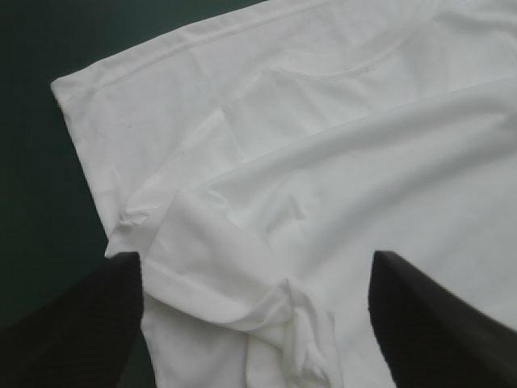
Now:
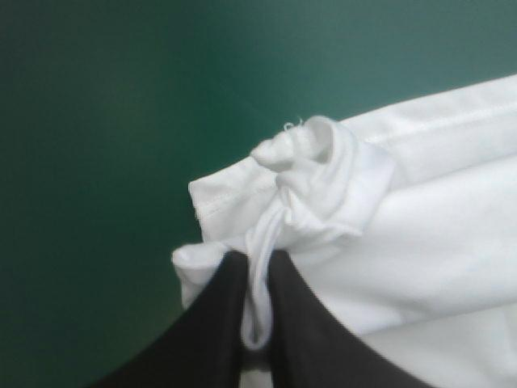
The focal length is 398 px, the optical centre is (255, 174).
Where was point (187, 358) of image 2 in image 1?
on the gripper
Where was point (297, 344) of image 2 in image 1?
on the gripper
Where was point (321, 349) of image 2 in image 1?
on the gripper
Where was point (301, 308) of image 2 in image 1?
on the gripper
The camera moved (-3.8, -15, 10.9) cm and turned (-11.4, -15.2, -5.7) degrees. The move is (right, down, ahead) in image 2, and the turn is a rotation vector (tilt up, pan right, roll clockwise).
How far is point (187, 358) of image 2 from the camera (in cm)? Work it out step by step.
In image 1: it moves with the camera, so can't triangulate
Depth by eye ≈ 6.6 cm
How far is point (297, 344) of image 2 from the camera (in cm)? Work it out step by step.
In image 1: it moves with the camera, so can't triangulate
Depth by eye ≈ 7.1 cm
